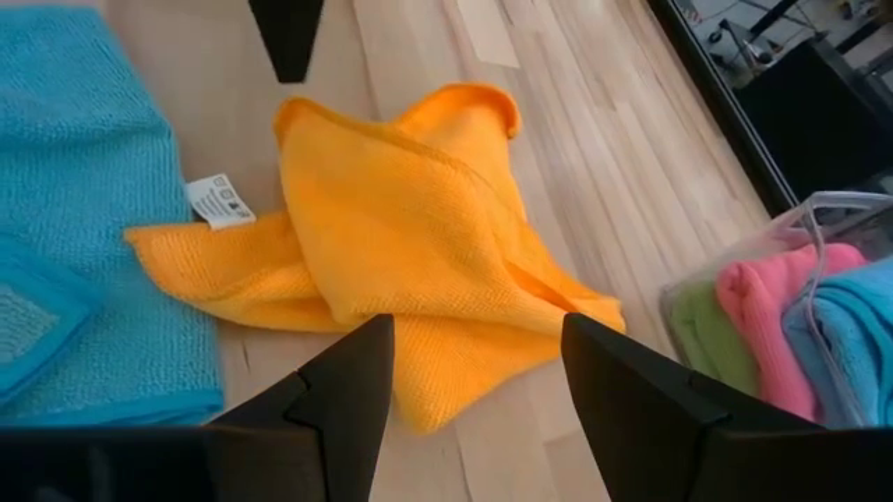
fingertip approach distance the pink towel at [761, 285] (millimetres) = 143
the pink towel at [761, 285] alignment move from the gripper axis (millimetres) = right 174; down 53
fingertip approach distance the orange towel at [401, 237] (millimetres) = 75
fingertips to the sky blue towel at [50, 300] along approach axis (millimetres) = 39
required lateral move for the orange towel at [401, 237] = left
